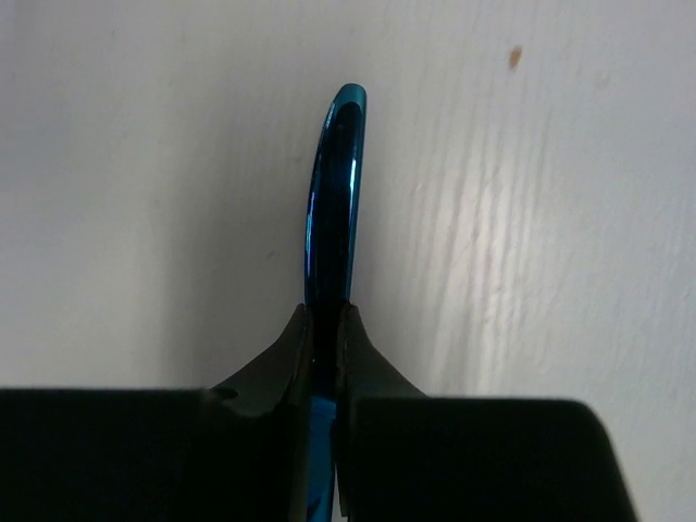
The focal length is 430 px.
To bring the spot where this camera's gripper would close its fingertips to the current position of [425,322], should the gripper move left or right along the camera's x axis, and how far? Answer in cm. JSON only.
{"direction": "right", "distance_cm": 3.3}

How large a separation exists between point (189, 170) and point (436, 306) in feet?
0.321

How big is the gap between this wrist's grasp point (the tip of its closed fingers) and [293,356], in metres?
0.054

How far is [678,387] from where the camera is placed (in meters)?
0.144

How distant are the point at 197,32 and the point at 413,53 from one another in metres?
0.073

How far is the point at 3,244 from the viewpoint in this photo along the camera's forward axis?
0.157 m

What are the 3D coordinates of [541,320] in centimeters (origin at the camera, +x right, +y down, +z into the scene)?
(6.6, 1.8, 14.5)

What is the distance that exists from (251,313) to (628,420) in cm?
13.7

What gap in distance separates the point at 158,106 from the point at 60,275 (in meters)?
0.072

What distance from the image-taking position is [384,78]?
140mm

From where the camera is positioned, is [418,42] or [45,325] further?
[45,325]

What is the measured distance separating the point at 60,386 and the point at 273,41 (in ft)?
0.489

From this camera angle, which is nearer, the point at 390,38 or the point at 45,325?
the point at 390,38

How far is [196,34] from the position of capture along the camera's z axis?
0.143 metres

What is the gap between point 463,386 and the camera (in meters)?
0.149

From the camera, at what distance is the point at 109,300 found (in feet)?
0.511

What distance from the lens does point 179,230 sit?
0.494 ft

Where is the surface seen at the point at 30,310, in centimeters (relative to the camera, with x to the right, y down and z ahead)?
(-12.0, 1.6, 15.9)

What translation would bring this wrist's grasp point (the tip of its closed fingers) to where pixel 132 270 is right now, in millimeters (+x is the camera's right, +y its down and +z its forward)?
(-72, -16, 4)

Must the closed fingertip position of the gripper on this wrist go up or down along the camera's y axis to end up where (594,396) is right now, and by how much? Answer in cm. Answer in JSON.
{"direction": "down", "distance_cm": 2.8}

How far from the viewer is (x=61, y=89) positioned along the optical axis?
14.8 centimetres

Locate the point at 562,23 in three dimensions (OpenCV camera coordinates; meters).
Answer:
(0.068, -0.078, 0.134)

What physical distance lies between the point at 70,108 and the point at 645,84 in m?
0.193

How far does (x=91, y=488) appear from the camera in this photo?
29mm
